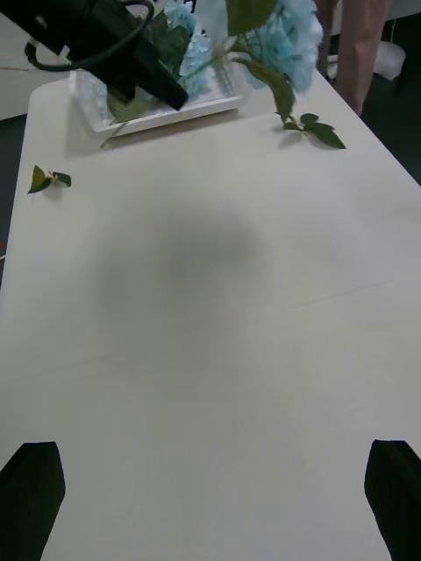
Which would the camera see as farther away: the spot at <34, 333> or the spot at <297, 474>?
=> The spot at <34, 333>.
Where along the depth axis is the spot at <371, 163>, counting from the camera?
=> 620 mm.
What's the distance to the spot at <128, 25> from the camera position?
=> 327 mm.
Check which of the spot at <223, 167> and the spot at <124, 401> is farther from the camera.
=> The spot at <223, 167>.
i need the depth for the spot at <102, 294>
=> 540 mm.
